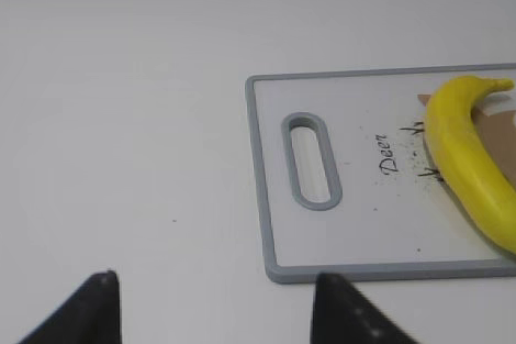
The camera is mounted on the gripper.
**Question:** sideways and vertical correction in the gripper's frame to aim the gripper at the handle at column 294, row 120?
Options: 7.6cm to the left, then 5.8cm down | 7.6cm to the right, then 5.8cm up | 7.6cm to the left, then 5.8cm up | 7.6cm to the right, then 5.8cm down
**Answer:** 7.6cm to the right, then 5.8cm down

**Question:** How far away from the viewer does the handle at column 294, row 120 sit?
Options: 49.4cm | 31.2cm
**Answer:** 49.4cm

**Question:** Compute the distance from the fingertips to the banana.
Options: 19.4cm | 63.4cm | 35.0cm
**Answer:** 35.0cm

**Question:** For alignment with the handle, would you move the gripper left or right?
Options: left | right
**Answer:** right

